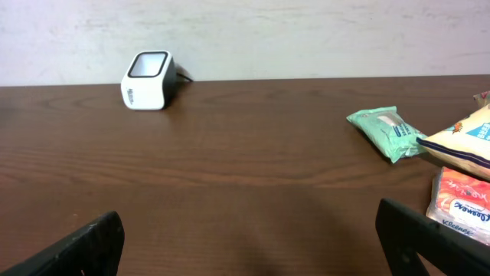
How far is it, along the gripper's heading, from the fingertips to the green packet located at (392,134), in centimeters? The green packet located at (392,134): 24.7 centimeters.
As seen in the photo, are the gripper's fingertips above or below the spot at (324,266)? In the photo, the gripper's fingertips are above the spot at (324,266).
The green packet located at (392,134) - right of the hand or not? yes
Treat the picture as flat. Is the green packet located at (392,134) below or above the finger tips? The green packet located at (392,134) appears above the finger tips in the picture.
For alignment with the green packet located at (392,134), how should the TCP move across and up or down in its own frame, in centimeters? The gripper should go 20.9 centimeters right and 7.0 centimeters down.
